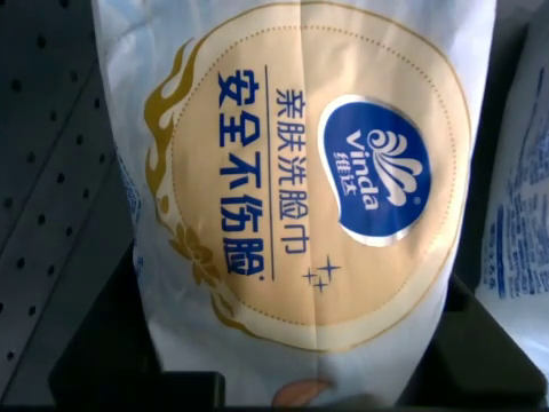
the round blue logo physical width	19 mm
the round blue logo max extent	28 mm
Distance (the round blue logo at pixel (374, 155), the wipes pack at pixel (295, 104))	17 mm
